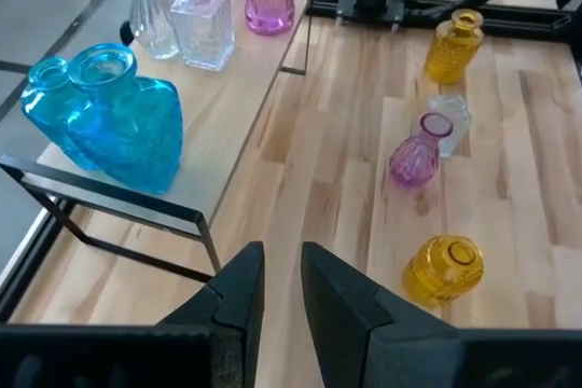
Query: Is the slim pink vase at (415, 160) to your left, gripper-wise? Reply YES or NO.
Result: NO
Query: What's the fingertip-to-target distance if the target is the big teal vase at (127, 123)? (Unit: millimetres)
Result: 185 mm
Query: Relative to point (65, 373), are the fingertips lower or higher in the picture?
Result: higher
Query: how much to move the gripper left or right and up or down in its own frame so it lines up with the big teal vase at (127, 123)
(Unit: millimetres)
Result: 101 mm left, then 20 mm up
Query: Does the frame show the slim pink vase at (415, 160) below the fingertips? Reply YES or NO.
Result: NO
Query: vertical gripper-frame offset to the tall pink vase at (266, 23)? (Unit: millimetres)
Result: 111 mm up
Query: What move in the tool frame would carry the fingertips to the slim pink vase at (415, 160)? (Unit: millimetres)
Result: 191 mm right, then 51 mm down, then 334 mm forward
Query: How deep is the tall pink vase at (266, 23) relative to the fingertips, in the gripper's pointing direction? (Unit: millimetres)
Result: 383 mm
